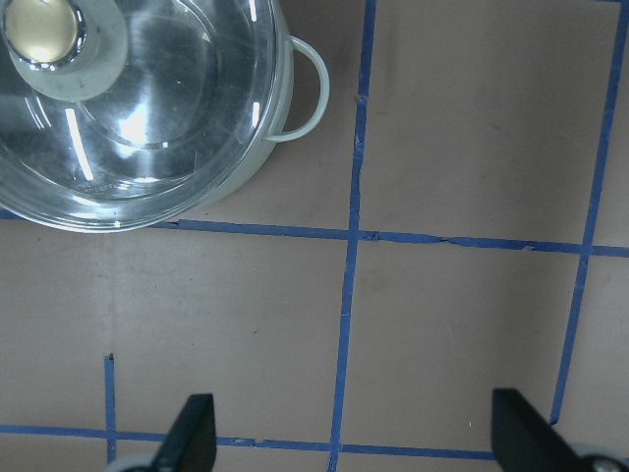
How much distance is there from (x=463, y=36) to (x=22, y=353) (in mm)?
549

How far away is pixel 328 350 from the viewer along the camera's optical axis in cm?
48.2

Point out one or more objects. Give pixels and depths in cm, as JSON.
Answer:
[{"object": "lid", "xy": [158, 118], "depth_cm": 33.4}]

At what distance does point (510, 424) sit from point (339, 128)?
344 mm

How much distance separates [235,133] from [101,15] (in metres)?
0.11

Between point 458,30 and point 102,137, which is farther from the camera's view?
point 458,30

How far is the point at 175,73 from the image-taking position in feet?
1.09

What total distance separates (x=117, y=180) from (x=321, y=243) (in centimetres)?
20.1

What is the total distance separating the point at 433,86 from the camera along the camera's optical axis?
43.1 cm

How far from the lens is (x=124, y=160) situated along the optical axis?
0.34 meters

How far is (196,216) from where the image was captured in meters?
0.46

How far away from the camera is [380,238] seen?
0.46 meters

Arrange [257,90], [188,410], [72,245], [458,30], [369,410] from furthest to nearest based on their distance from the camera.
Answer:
[369,410] > [72,245] > [458,30] > [257,90] > [188,410]

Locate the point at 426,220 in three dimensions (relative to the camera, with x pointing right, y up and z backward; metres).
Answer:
(0.109, 0.015, -0.456)

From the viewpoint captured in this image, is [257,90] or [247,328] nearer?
[257,90]

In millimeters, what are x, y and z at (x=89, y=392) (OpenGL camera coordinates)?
(-244, -169, -492)

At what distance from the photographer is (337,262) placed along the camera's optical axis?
0.46 metres

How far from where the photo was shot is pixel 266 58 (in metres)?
0.31
